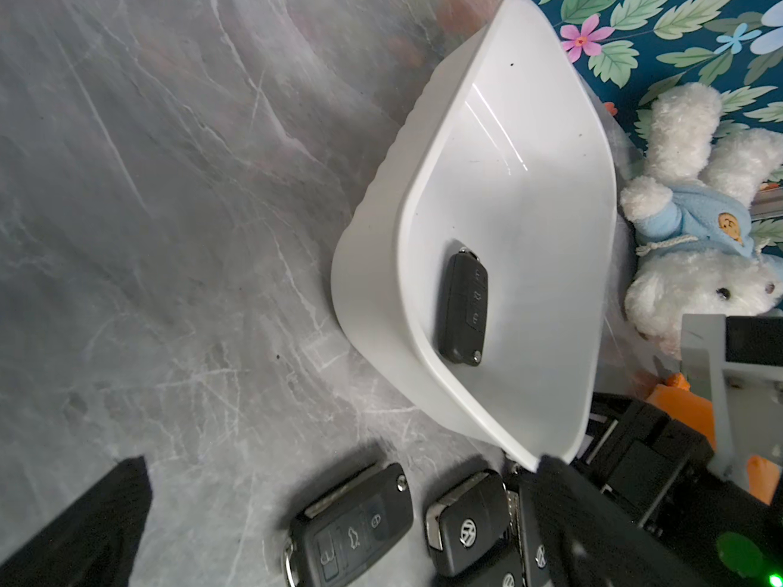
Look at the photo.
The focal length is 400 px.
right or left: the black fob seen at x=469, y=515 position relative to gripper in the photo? right
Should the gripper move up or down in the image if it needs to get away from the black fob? up
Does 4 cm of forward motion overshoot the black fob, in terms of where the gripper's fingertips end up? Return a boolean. False
